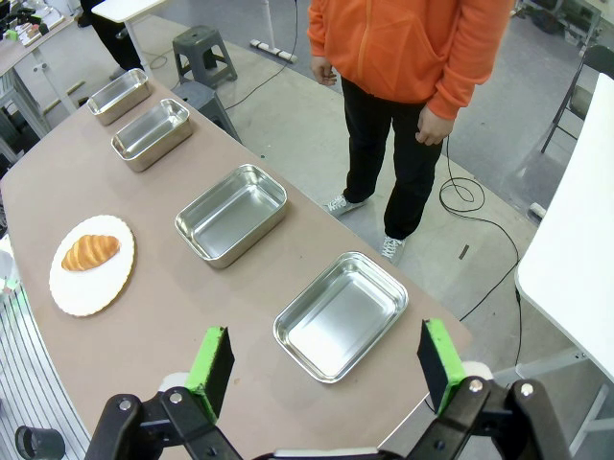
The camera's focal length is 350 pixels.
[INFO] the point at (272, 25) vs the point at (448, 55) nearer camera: point at (448, 55)
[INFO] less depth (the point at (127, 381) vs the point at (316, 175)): point at (127, 381)
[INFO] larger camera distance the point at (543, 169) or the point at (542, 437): point at (543, 169)
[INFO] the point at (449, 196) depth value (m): 1.7
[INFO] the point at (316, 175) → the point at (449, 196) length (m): 0.7
